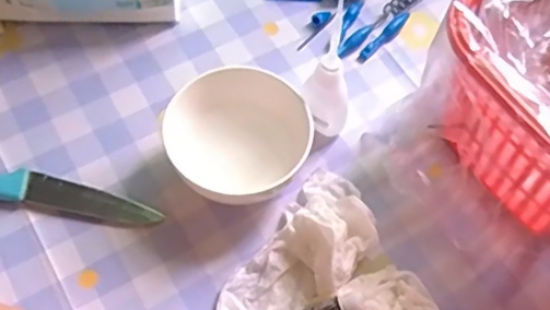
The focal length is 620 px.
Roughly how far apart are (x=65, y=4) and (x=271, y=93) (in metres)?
0.166

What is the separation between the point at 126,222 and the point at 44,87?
120 mm

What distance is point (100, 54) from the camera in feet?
1.509

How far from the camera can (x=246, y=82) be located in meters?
0.401

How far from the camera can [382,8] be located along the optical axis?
484mm

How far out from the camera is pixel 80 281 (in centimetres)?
37.5

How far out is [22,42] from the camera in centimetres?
46.2

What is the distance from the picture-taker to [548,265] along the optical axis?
1.262 ft

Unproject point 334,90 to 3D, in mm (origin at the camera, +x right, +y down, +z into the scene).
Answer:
(37, -40, 390)

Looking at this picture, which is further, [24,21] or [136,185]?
[24,21]

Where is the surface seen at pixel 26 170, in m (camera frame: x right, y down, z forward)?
(-0.157, 0.010, 0.405)

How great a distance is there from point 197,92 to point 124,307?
13.7cm

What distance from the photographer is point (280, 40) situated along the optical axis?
47.0 cm

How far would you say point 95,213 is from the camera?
39.6 centimetres

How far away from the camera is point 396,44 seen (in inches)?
18.39

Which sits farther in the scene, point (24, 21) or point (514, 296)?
point (24, 21)

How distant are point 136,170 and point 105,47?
106 millimetres

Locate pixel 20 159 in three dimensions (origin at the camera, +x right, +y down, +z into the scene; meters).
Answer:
(-0.164, 0.004, 0.414)

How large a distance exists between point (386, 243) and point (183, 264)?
0.127 meters

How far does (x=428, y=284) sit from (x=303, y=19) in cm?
22.1
